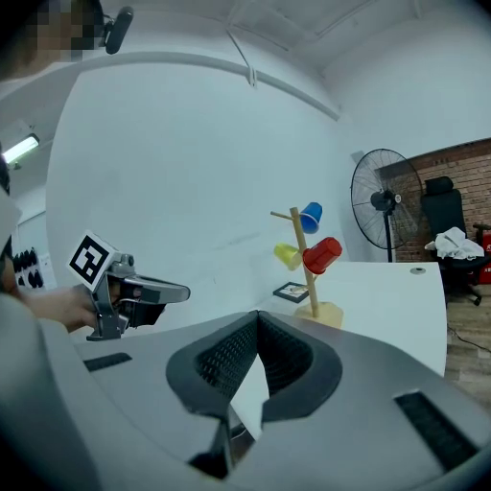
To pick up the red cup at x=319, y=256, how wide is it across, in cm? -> 5.5 cm
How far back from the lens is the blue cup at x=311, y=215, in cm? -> 36.7 cm
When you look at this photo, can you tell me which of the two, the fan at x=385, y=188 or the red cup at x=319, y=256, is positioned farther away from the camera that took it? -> The fan
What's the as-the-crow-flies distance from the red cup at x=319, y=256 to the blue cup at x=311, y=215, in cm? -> 11.8 cm
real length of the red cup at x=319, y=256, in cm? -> 9.3 cm
